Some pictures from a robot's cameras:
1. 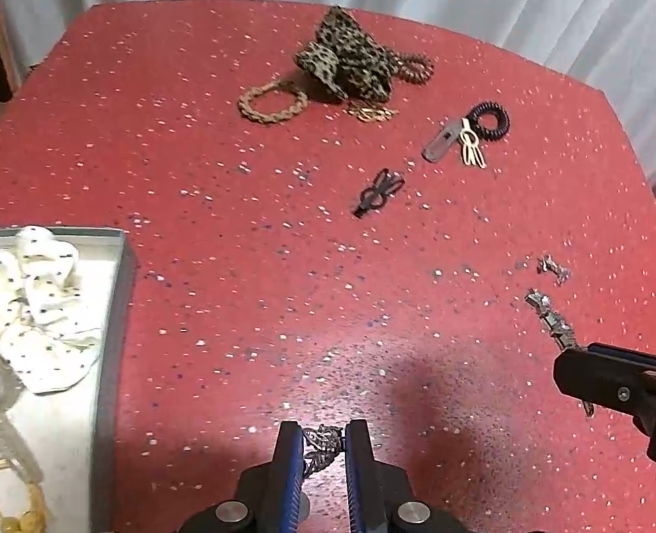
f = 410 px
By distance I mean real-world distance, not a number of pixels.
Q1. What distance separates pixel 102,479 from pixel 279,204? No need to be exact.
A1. About 8 in apart.

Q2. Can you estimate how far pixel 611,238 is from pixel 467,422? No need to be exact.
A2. Just about 11 in.

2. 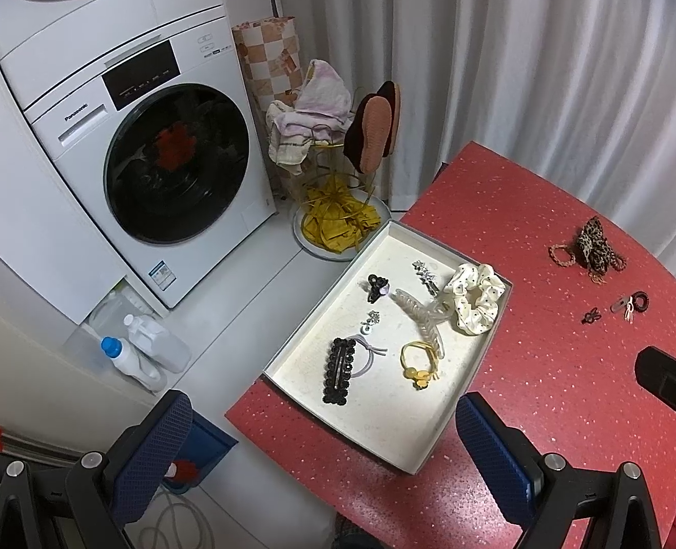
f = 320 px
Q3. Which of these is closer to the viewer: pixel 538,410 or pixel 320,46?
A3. Pixel 538,410 is in front.

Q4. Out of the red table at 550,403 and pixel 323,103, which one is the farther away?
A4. Pixel 323,103 is farther.

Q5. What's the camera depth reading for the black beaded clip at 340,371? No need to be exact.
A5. Roughly 14 in.

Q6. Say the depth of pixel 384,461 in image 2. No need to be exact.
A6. Maybe 12 in.

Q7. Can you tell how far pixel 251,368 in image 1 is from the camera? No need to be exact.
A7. Maybe 9 in.

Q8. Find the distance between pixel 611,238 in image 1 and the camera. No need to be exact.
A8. Somewhere near 14 in.

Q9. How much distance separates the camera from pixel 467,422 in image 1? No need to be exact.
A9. It's roughly 9 in from the lens.

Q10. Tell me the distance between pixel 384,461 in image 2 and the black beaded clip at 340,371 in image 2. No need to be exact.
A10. Somewhere around 5 in.

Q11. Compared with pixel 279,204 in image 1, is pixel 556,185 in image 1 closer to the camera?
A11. No.

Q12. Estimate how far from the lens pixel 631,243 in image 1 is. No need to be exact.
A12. Pixel 631,243 in image 1 sits about 14 in away.

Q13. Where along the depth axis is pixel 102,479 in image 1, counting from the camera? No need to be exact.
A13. That's 7 in.

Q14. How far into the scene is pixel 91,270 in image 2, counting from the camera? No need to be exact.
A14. I'd estimate 28 in.

